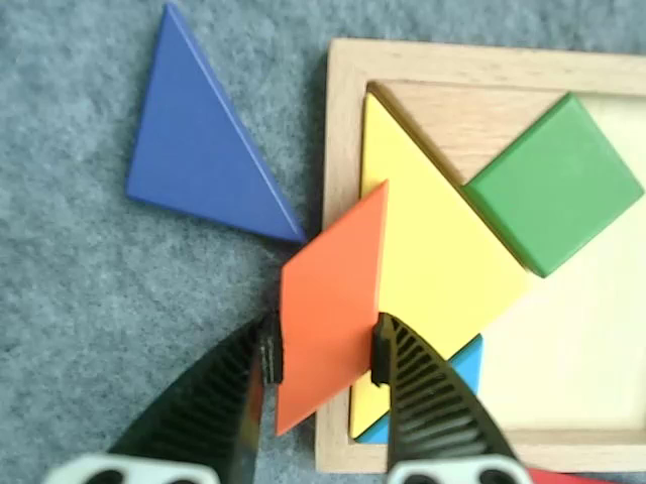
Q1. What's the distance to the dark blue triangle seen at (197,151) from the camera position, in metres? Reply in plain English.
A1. In camera coordinates, the dark blue triangle seen at (197,151) has a depth of 0.111 metres.

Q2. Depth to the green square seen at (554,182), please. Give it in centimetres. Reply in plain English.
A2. Relative to the camera, the green square seen at (554,182) sits at a depth of 11.8 centimetres.

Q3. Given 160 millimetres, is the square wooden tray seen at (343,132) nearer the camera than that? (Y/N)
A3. Y

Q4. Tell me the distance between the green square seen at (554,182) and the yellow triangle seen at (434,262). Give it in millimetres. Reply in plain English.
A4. The green square seen at (554,182) and the yellow triangle seen at (434,262) sit about 37 millimetres from each other.

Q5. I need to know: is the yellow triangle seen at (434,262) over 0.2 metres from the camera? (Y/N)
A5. N

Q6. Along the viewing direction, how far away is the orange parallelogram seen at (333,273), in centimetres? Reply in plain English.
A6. In this image, the depth of the orange parallelogram seen at (333,273) is roughly 11.0 centimetres.

